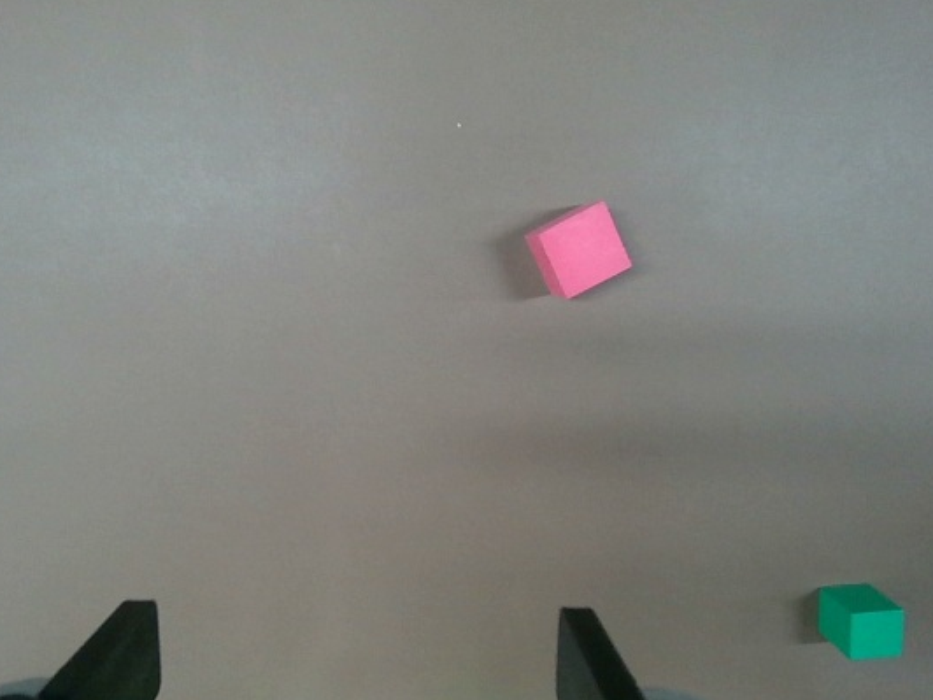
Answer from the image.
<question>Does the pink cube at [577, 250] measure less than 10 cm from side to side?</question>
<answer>Yes.</answer>
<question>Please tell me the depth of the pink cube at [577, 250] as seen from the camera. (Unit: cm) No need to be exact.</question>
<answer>55</answer>
